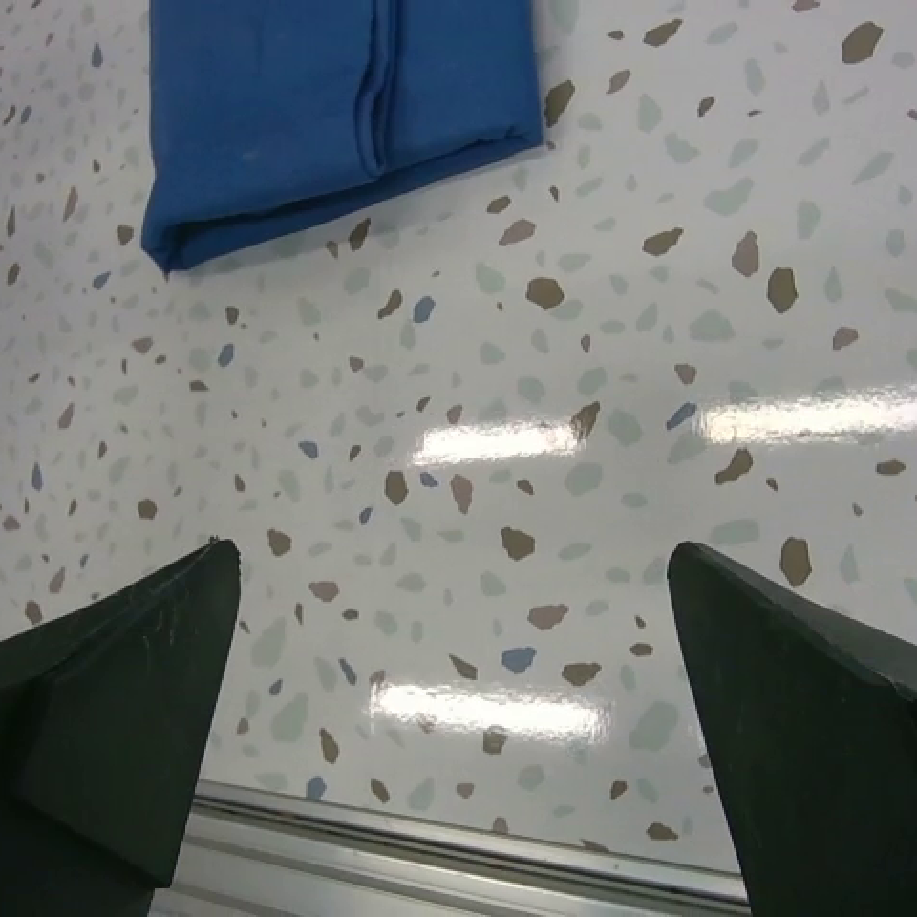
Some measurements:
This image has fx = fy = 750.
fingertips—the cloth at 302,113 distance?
33.5 centimeters.
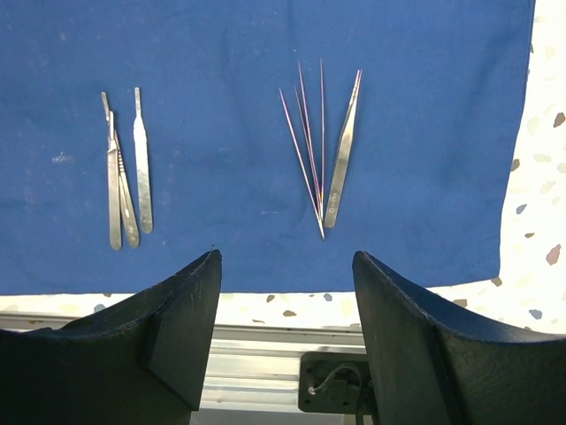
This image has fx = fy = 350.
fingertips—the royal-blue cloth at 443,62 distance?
22.1 centimeters.
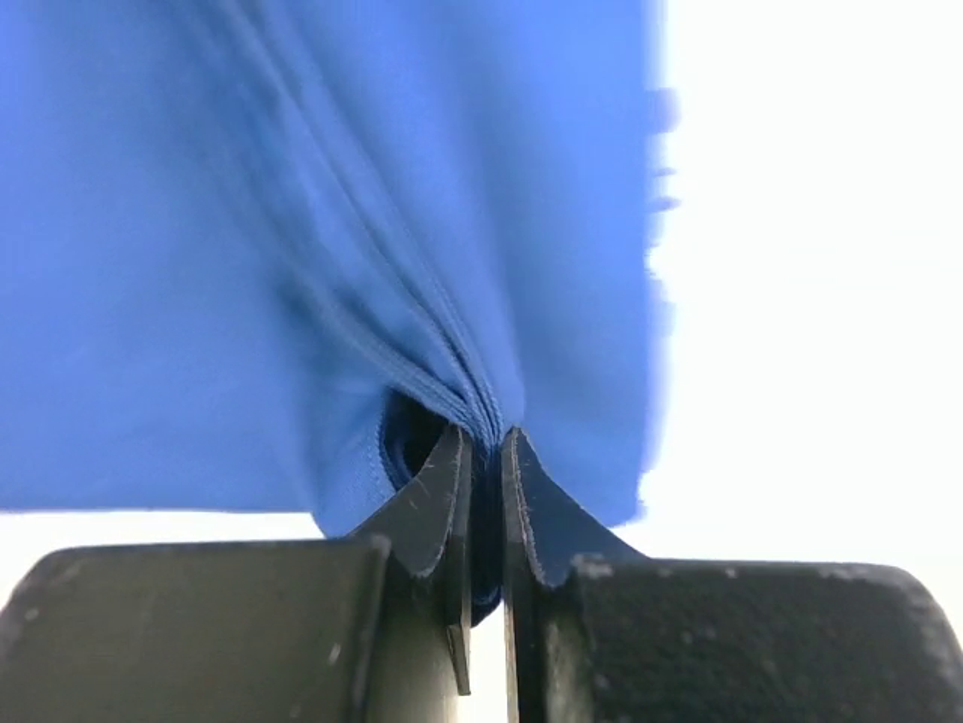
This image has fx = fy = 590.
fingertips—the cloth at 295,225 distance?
11.3 centimeters.
